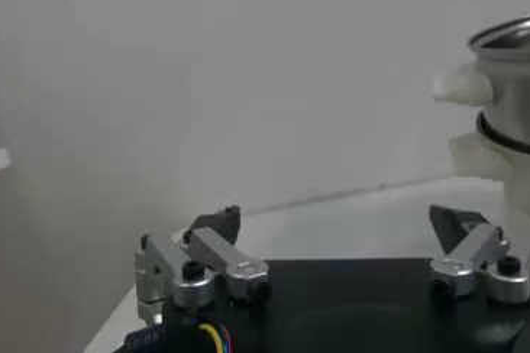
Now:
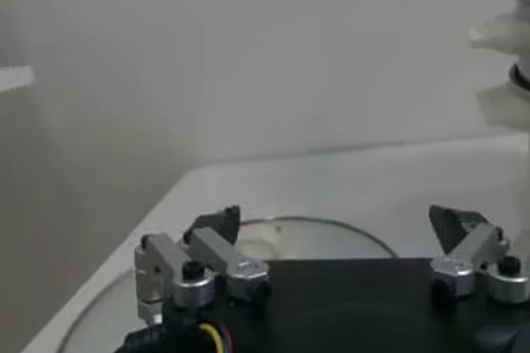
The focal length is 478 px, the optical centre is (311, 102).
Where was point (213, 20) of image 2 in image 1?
[189, 81]
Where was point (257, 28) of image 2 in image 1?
[233, 84]
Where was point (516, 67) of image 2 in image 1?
[482, 114]
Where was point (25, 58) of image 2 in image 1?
[2, 132]
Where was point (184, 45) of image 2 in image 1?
[162, 107]
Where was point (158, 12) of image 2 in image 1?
[134, 76]
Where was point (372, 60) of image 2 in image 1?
[349, 107]
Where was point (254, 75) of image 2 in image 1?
[233, 131]
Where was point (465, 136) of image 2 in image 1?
[447, 174]
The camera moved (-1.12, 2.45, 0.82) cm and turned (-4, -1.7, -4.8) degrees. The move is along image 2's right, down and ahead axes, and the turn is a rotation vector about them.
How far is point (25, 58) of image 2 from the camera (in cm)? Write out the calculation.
In image 1: (2, 132)
Lens distortion: small
Corrected for the turn = (2, 132) rotated by (4, 1.7, 4.8) degrees = (22, 74)
Disparity in y = 74 − 58 = 16 px
Pixels from centre = 74 − 102 = -28 px
Depth = (focal length × move down − pixels from centre × move ahead) ÷ disparity = (478 × 2.45 − (-28) × 0.82) ÷ 16 = (1171.1 − (-22.96)) ÷ 16 = 1194.06 ÷ 16 = 74.6 cm
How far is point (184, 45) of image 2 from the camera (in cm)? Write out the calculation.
In image 1: (162, 107)
Lens distortion: small
Corrected for the turn = (162, 107) rotated by (4, 1.7, 4.8) degrees = (179, 62)
Disparity in y = 62 − 45 = 17 px
Pixels from centre = 62 − 102 = -40 px
Depth = (focal length × move down − pixels from centre × move ahead) ÷ disparity = (478 × 2.45 − (-40) × 0.82) ÷ 17 = (1171.1 − (-32.8)) ÷ 17 = 1203.9 ÷ 17 = 70.8 cm
